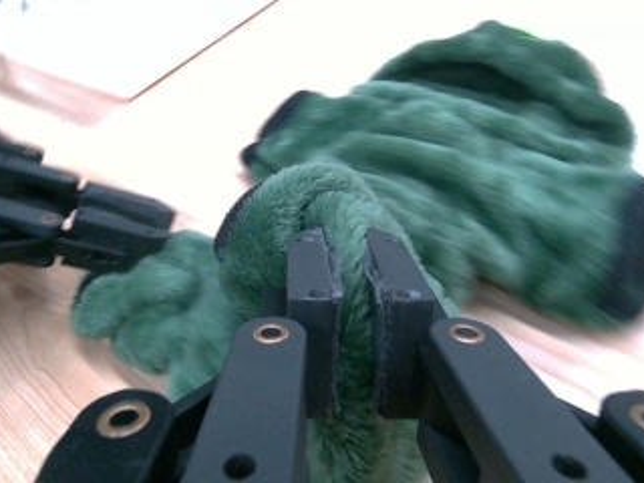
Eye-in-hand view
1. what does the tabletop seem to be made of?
light-colored wood
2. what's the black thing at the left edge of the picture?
it looks like another robot gripper.
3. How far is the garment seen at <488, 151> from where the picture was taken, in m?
0.187 m
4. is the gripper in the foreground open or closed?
mostly closed, pinching some fabric
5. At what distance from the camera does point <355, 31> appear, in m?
0.323 m
